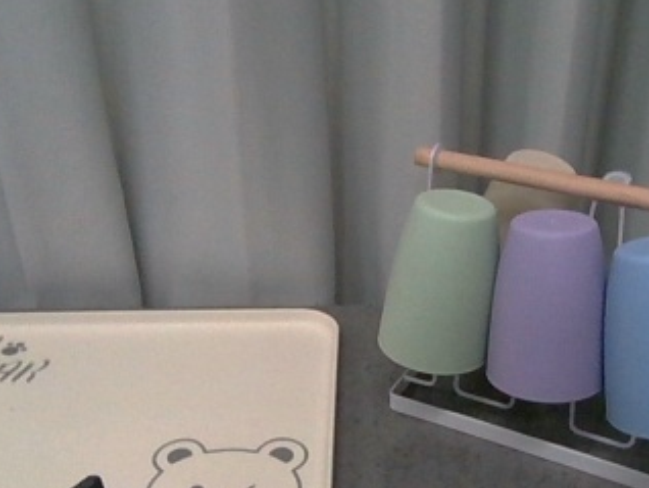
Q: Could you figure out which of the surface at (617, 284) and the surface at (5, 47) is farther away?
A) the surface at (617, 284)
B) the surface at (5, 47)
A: B) the surface at (5, 47)
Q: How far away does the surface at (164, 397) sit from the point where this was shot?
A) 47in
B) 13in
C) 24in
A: C) 24in
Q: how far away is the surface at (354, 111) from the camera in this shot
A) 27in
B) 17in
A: A) 27in
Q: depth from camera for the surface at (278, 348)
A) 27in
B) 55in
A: A) 27in
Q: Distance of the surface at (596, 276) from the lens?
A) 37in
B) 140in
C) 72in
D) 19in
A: D) 19in
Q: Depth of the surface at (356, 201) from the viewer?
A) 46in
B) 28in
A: B) 28in
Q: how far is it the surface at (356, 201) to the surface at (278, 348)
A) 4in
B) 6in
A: B) 6in
